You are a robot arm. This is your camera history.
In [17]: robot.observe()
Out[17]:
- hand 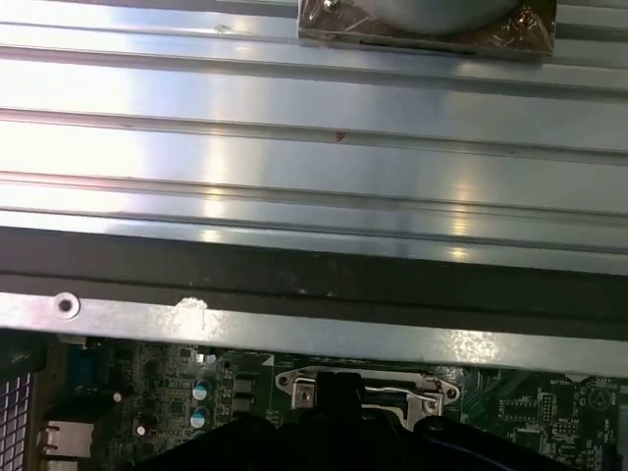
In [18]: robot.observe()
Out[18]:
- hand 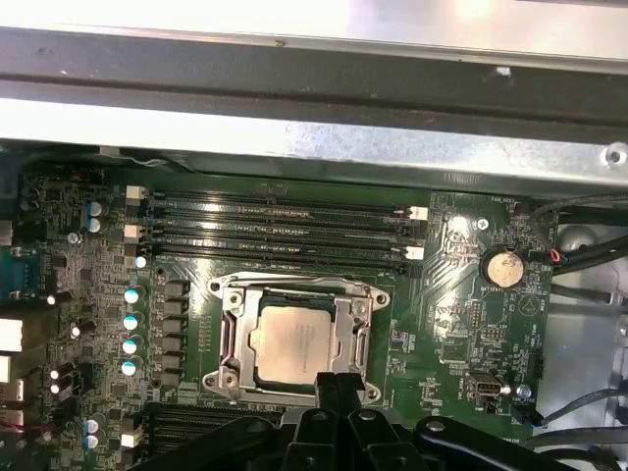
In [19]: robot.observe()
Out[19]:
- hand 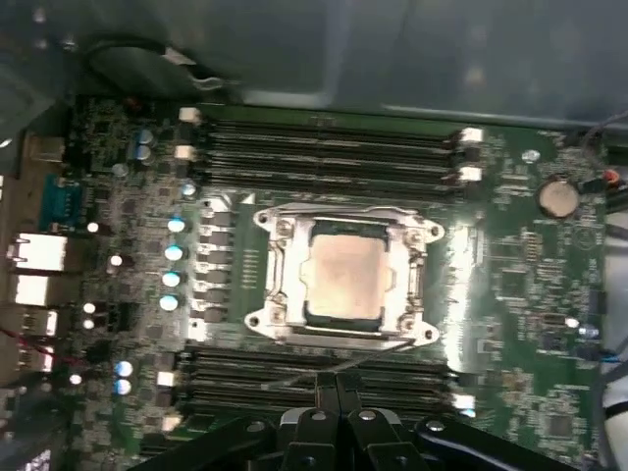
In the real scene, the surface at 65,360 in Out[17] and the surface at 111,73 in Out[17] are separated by 0.17 metres, point to point.
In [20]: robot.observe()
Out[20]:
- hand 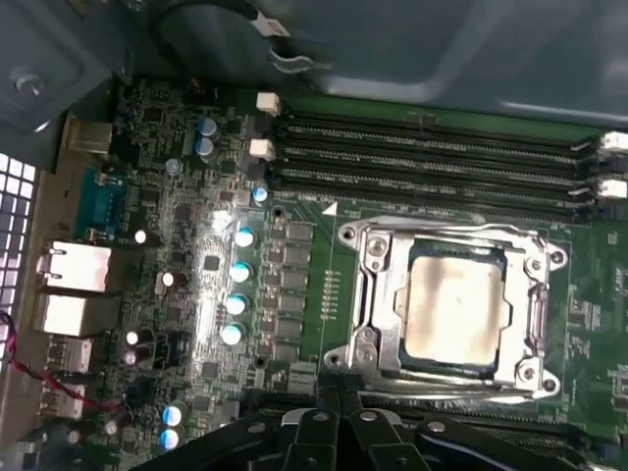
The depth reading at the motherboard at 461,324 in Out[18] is 0.22 metres.
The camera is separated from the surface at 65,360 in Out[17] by 0.20 metres.
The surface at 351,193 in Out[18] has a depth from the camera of 0.22 metres.
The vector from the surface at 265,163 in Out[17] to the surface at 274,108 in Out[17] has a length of 0.04 metres.
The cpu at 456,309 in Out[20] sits 0.17 metres from the camera.
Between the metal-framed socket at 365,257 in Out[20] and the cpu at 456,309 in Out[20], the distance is 0.04 metres.
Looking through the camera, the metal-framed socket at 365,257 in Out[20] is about 0.17 metres away.
